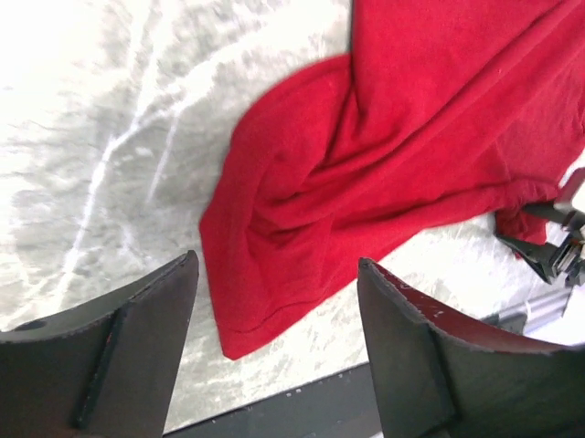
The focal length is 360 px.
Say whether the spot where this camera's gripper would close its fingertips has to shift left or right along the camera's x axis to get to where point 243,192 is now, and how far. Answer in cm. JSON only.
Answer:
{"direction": "left", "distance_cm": 2.2}

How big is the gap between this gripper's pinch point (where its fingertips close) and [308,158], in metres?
0.103

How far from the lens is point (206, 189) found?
23.2 cm

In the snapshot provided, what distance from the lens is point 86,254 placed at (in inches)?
8.08

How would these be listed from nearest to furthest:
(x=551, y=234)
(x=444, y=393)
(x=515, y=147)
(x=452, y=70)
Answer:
(x=444, y=393) < (x=452, y=70) < (x=515, y=147) < (x=551, y=234)

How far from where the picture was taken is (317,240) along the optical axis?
0.259m

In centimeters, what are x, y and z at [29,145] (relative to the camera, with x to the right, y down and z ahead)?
(-13.0, -3.8, 17.6)

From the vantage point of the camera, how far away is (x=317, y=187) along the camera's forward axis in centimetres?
25.2

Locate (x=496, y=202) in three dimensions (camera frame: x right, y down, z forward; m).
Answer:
(0.221, -0.021, 0.382)

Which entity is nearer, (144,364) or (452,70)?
(144,364)

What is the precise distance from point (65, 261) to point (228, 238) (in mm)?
93

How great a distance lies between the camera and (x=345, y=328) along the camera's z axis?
0.352 m

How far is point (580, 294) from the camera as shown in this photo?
2.255ft

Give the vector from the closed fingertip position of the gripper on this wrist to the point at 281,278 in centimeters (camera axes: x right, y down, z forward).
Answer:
(-0.2, 2.5, 11.8)

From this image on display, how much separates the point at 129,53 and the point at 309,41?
0.377ft

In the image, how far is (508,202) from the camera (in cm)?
39.5

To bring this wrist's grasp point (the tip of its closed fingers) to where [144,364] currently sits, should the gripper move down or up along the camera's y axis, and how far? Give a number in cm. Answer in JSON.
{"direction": "down", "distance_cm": 2.2}

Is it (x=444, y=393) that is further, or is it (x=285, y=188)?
(x=285, y=188)

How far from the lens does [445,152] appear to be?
333 mm

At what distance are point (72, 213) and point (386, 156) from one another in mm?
209

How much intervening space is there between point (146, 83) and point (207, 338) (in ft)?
0.594

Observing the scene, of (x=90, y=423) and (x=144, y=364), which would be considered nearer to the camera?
(x=90, y=423)

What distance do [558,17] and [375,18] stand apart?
22.3 cm

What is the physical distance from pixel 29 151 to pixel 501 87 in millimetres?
388

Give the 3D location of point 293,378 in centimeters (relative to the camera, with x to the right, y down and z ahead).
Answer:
(0.3, 14.7, 33.4)

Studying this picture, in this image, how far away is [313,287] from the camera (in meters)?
0.280

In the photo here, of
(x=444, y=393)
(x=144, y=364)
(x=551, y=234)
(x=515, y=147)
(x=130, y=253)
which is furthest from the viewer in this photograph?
(x=551, y=234)
